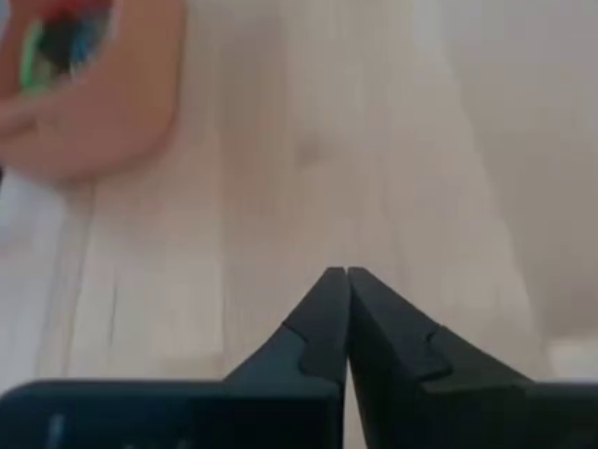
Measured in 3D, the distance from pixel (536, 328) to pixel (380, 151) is eleven centimetres.
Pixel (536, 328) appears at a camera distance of eighteen centimetres.
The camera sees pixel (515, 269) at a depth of nineteen centimetres.
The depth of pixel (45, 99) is twenty-three centimetres.
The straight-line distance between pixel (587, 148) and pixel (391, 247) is ten centimetres.
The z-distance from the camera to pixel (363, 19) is twenty-nine centimetres.
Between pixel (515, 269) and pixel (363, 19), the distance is nineteen centimetres.
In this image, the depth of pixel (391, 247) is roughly twenty-two centimetres.
